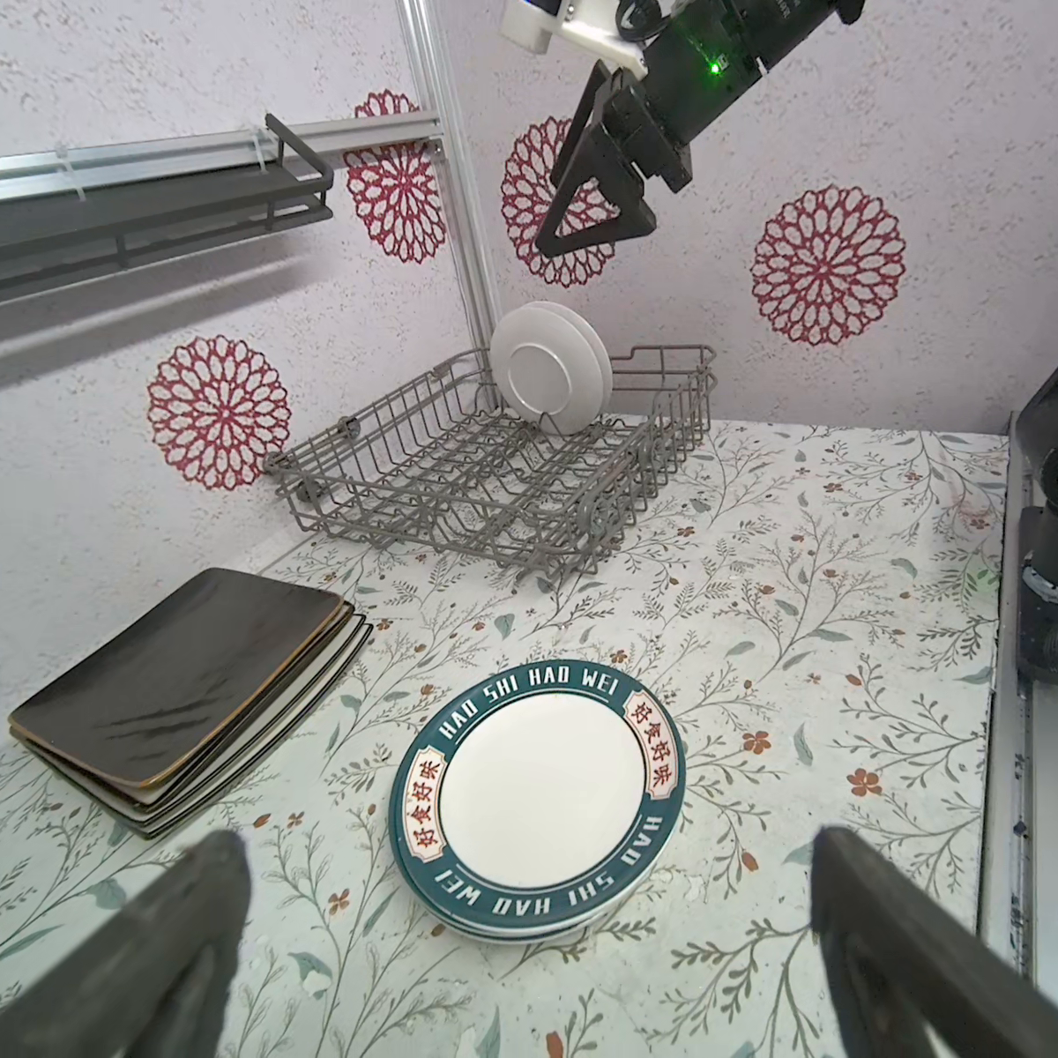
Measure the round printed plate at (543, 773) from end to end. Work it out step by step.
Actual span ≈ 18.1 cm
Opposite edges: (403, 871), (674, 726)
Apparent span = √((674 - 403)² + (871 - 726)²) = 307 px
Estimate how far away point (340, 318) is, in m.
0.827
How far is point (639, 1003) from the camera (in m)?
0.290
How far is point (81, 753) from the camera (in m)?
0.431
